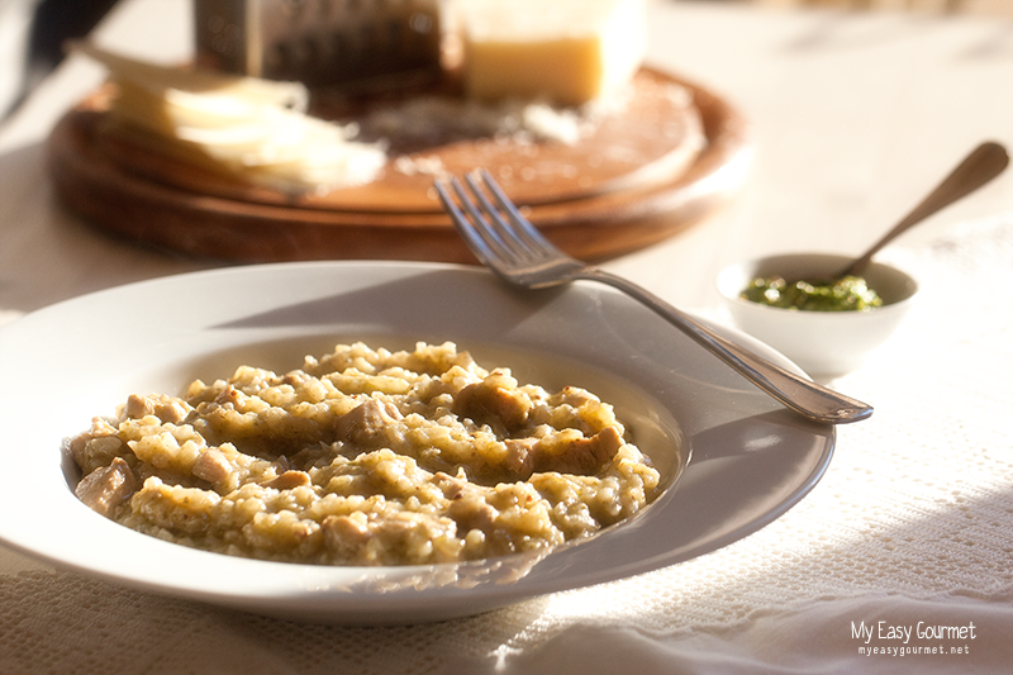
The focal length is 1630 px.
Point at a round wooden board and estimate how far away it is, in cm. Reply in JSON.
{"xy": [407, 201], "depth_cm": 75.2}
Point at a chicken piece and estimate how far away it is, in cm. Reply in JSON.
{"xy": [578, 454], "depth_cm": 51.2}
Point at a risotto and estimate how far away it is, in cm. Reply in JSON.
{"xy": [364, 464], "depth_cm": 49.7}
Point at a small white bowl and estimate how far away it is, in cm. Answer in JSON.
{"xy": [817, 327], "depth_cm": 61.0}
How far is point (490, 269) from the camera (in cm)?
61.3
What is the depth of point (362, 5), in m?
0.97
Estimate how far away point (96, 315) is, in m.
0.57
